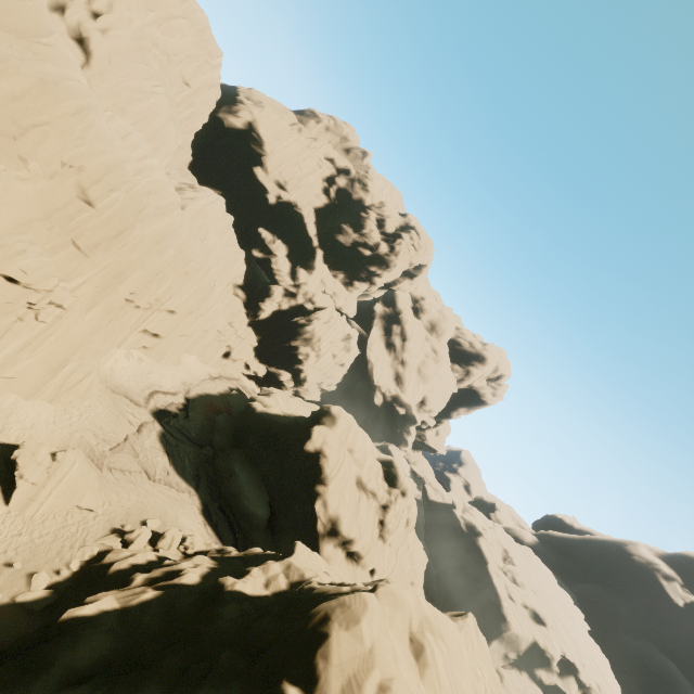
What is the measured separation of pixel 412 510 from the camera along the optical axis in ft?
102

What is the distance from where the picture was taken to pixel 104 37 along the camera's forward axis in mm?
27312

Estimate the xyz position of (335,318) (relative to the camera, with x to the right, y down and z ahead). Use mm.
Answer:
(-1759, -4438, 53594)

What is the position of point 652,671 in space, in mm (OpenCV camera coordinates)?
(48960, 52091, 55656)

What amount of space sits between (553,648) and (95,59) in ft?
252

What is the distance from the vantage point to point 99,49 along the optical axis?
26859mm

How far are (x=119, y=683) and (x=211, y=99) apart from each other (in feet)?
188

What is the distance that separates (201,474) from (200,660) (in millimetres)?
18521

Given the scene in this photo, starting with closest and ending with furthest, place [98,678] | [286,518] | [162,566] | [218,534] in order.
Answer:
[98,678] → [162,566] → [218,534] → [286,518]

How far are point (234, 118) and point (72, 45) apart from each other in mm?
23869

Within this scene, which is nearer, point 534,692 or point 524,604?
point 534,692

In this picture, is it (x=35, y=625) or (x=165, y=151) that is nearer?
(x=35, y=625)

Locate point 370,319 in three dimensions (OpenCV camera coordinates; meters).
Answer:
(5.21, -6.18, 77.50)

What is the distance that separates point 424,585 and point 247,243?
6167 centimetres

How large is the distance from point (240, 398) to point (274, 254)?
2222 cm

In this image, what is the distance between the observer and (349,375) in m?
67.3

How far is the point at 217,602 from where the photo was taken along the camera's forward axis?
1273cm

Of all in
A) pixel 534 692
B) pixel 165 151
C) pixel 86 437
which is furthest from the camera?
pixel 534 692

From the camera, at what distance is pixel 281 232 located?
174 ft

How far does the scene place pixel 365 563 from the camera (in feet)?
88.3

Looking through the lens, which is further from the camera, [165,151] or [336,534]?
[165,151]

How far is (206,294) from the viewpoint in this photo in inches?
1323

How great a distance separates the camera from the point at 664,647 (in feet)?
201
